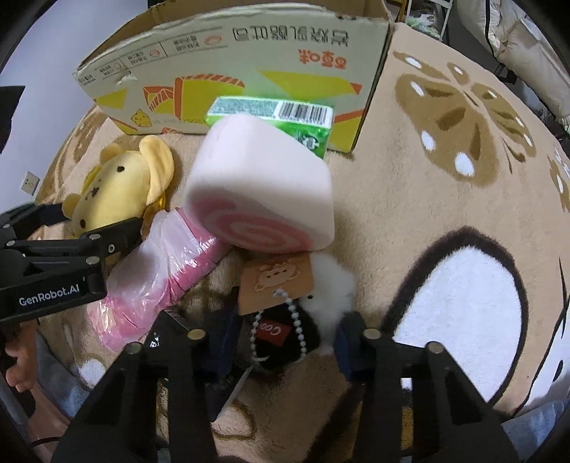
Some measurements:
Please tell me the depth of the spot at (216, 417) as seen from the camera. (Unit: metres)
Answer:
0.091 metres.
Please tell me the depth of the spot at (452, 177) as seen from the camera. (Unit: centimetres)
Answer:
14.9 centimetres.
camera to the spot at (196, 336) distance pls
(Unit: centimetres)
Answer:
7.5 centimetres.
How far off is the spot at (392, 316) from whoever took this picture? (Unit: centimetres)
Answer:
12.4 centimetres.
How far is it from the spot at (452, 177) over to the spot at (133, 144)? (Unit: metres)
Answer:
0.315 metres.
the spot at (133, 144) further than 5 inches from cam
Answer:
Yes.
